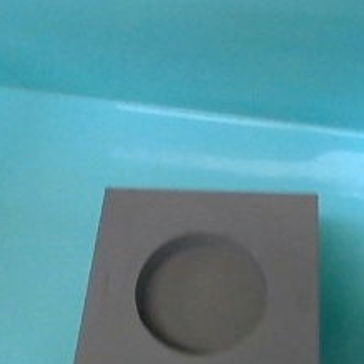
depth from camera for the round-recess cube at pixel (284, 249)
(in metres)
0.261 m

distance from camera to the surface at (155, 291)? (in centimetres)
26.9 cm

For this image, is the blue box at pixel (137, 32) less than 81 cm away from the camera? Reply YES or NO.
YES

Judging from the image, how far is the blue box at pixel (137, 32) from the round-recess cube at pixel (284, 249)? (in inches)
6.3 in

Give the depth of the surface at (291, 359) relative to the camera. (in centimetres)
23.8 cm

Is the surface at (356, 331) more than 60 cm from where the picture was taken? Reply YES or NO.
NO

